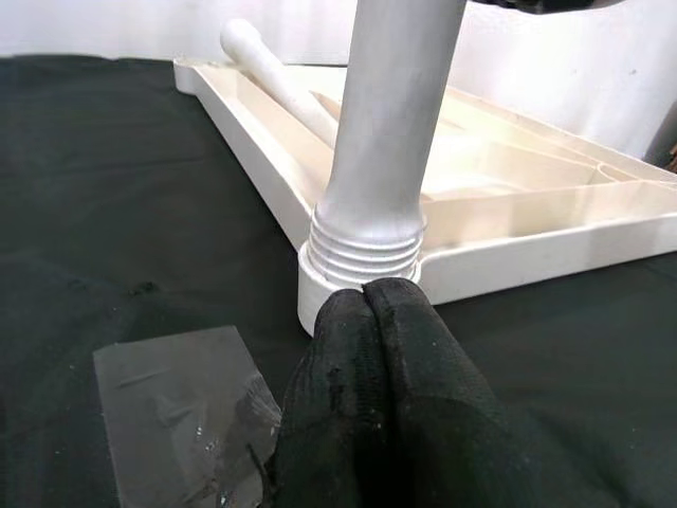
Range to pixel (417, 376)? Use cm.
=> Close to 6.3 cm.
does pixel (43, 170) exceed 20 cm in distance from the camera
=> yes
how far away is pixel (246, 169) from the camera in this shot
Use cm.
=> Looks like 31.3 cm.
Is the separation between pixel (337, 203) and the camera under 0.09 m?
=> no
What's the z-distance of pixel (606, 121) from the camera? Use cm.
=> Around 98.0 cm.
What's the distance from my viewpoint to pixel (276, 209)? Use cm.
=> 26.7 cm from the camera.
